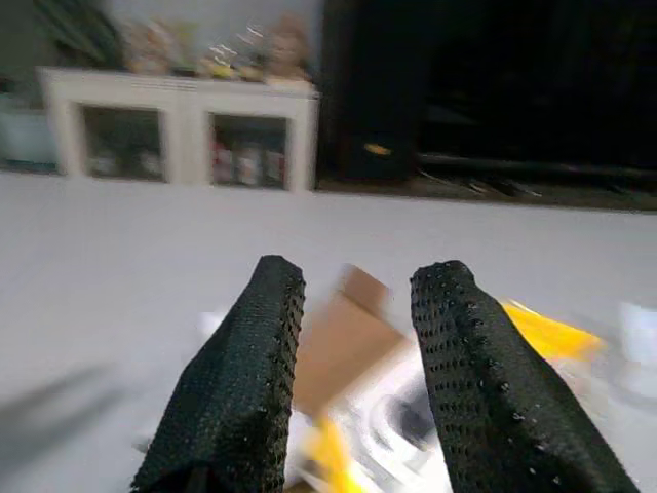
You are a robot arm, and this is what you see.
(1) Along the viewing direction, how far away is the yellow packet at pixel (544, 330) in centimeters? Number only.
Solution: 28.9
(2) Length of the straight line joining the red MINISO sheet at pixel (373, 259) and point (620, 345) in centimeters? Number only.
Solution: not in view
